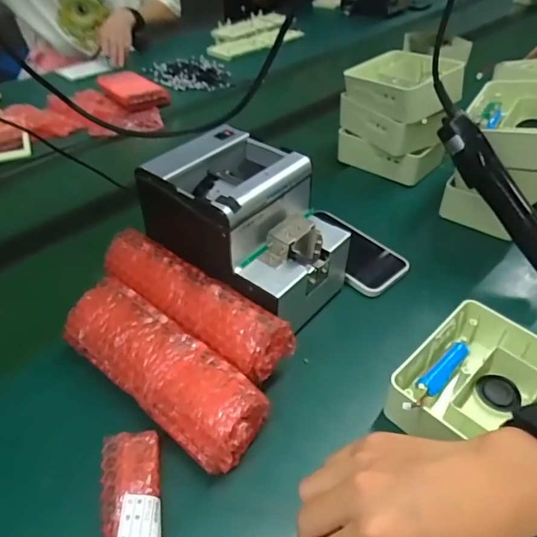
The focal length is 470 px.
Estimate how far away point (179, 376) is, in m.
0.39
